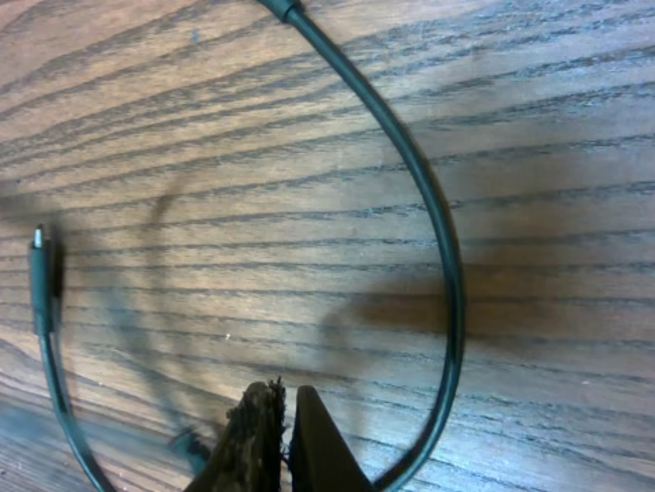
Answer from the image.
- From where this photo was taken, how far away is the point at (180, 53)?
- approx. 12.5 cm
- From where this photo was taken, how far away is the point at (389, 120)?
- approx. 10.9 cm
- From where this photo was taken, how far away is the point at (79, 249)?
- approx. 15.0 cm
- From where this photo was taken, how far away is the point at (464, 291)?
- approx. 10.9 cm
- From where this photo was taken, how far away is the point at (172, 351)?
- approx. 14.3 cm
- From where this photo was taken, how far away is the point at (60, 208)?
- approx. 15.0 cm
